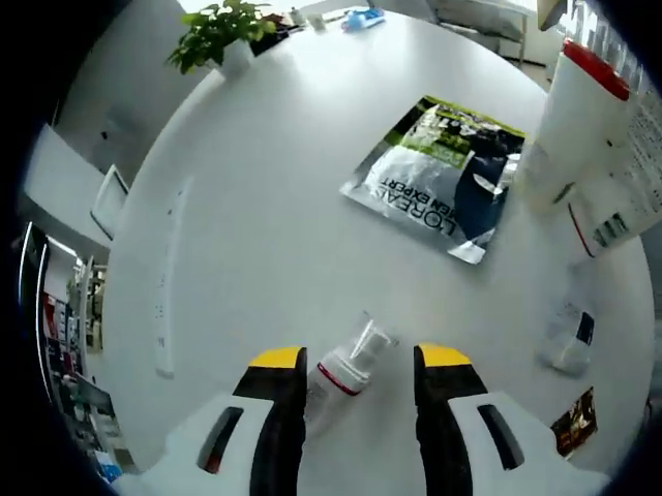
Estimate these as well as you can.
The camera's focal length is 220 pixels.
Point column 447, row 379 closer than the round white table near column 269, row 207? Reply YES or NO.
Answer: YES
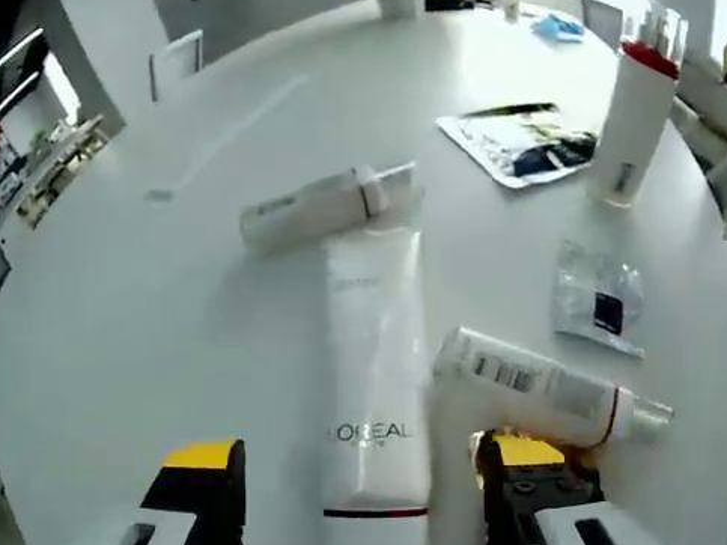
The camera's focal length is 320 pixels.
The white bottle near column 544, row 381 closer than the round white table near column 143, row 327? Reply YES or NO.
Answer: YES
